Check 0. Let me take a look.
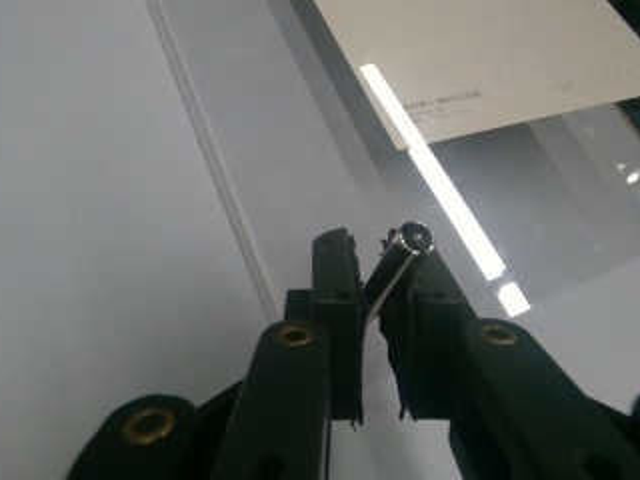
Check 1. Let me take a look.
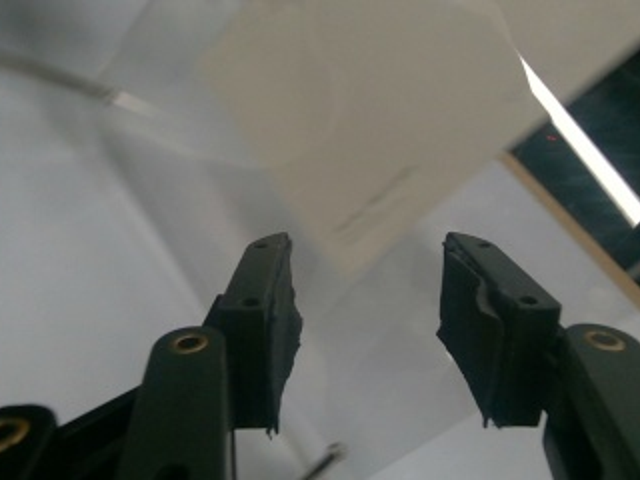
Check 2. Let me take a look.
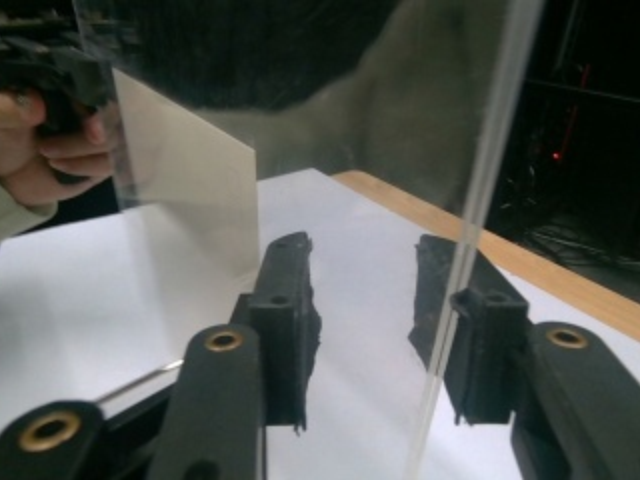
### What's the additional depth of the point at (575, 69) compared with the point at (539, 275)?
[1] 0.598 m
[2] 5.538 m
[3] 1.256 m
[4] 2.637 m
3

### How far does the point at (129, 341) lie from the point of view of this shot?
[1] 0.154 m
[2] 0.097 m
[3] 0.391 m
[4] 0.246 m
3

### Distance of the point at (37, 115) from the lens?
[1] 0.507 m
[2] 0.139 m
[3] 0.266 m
3

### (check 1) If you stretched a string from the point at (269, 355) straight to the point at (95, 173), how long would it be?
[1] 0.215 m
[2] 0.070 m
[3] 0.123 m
1

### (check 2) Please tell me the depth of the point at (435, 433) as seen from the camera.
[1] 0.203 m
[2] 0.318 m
2

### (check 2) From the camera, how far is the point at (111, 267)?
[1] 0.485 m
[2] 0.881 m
1

